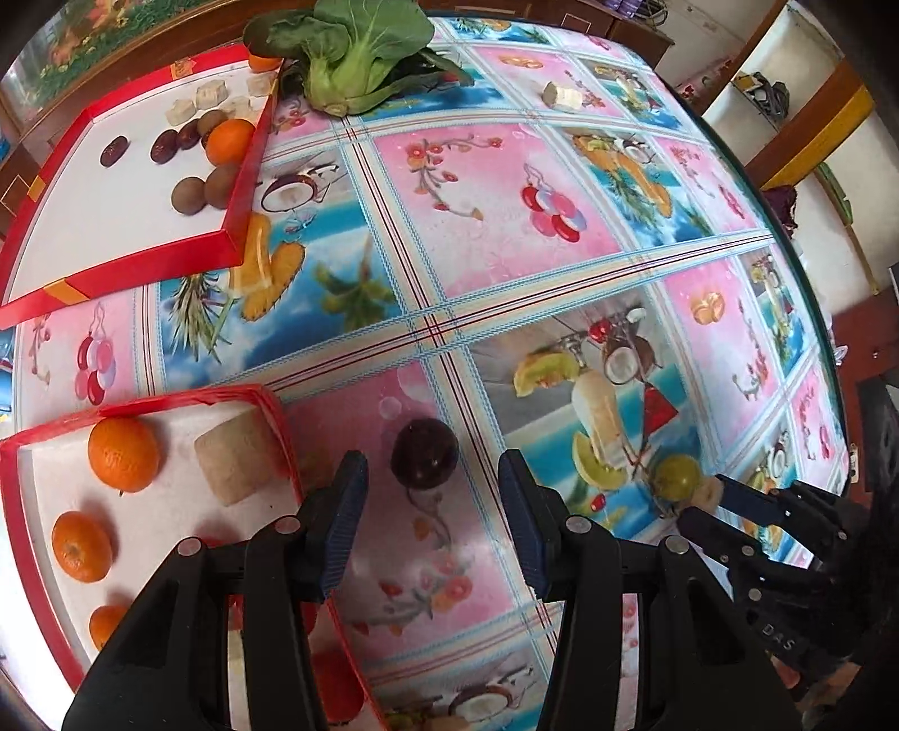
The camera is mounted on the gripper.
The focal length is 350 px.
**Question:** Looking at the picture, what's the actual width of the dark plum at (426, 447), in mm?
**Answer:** 25 millimeters

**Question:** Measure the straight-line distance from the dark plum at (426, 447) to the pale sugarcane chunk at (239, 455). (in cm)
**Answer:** 6.6 centimeters

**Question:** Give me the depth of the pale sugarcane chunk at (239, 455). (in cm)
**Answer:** 10.0 centimeters

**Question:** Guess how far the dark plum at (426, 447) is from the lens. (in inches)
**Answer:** 4.8 inches

